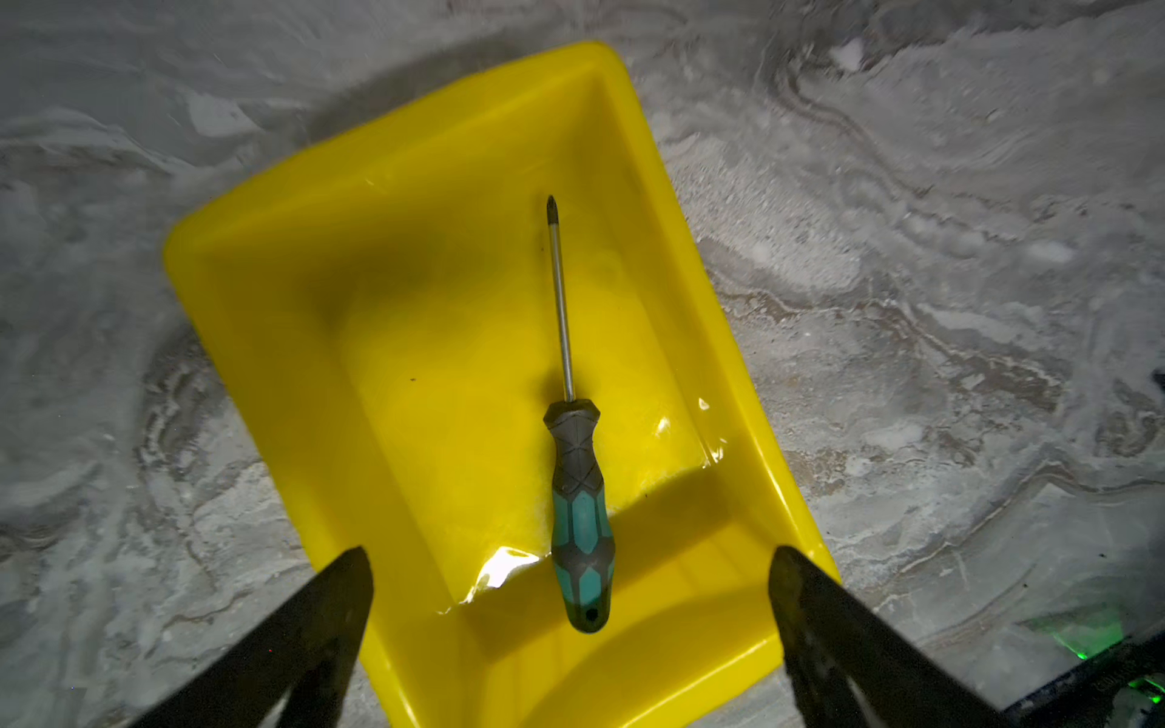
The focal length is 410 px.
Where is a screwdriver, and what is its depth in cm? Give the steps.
Position in the image: (580, 539)
Endpoints: (544, 416), (599, 412)
Apparent span = sqrt((599 - 544)^2 + (416 - 412)^2) = 55 px
Actual span: about 2.8 cm
Depth = focal length * actual span / apparent span = 410 * 2.8 / 55 = 20.9 cm
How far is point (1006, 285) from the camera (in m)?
0.264
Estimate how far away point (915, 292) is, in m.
0.258
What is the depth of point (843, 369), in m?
0.252
